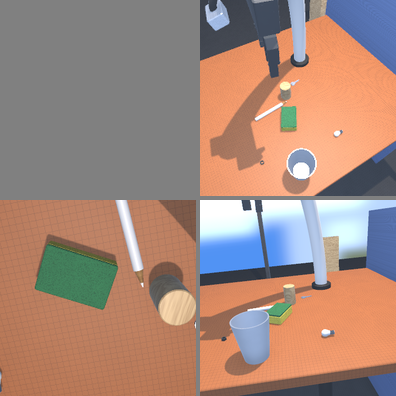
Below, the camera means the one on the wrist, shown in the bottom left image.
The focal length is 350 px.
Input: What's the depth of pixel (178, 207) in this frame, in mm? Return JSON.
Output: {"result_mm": 437}
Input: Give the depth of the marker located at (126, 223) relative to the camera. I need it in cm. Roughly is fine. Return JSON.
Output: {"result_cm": 43}
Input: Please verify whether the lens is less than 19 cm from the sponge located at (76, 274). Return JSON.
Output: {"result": false}
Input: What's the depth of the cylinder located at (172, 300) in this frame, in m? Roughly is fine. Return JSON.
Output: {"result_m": 0.40}
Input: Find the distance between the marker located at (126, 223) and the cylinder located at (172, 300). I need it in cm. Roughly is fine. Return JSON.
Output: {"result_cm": 11}
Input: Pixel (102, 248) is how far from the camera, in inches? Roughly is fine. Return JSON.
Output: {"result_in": 18}
